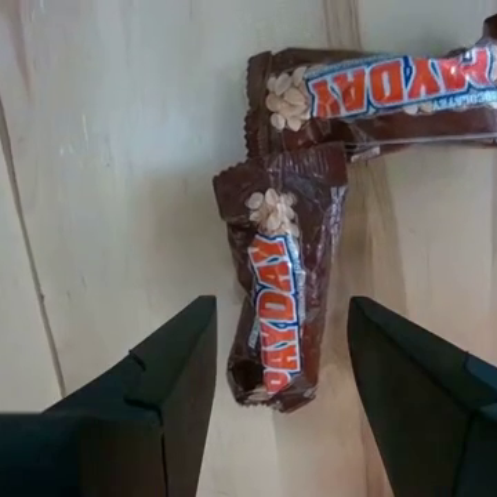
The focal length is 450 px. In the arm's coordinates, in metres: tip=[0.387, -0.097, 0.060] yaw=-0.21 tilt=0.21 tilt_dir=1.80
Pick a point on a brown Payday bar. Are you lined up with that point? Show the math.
Brown Payday bar: pixel (282, 282)
Going straight down, the gripper lands at: (295, 291)
Gap right in the image ≈ -0.005 m
Gap up in the image ≈ 0.003 m
Image right, in the arm's axes = (cos(yaw), sin(yaw)) = (cos(-0.21), sin(-0.21)) = (0.978, -0.208)
Image up, in the arm's axes = (-sin(yaw), cos(yaw)) = (0.208, 0.978)
Move = gap right × image right + gap up × image up = -0.005 × (0.978, -0.208) + 0.003 × (0.208, 0.978) = (-0.004, 0.004) m
Target = tip + move = (0.387, -0.097) + (-0.004, 0.004) = (0.383, -0.093) m
Length of the move = √((-0.004)² + 0.004²) = 0.006 m
Lined up (within 0.02 m)? 0.006 < 0.02, so yes
